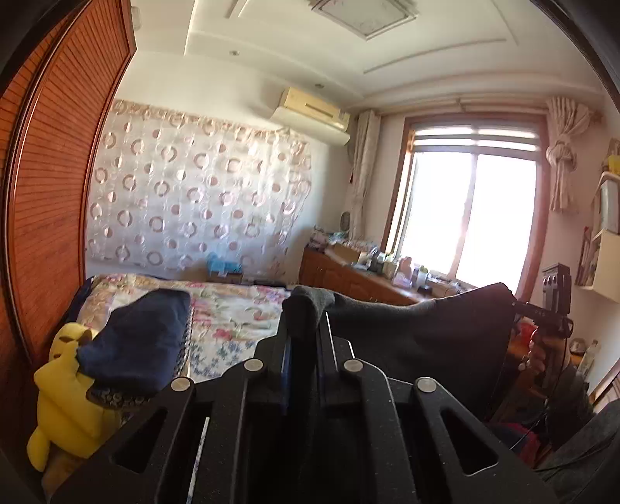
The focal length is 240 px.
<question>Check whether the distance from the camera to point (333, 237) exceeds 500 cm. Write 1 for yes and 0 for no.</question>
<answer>0</answer>
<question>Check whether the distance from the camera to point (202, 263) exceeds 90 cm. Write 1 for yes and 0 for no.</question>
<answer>1</answer>
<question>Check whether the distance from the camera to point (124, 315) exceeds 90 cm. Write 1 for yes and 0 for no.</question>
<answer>0</answer>
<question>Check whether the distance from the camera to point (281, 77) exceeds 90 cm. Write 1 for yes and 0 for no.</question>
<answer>1</answer>
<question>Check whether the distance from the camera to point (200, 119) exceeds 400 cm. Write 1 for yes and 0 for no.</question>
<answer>0</answer>
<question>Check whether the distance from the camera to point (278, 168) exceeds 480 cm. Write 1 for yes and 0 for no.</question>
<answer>0</answer>
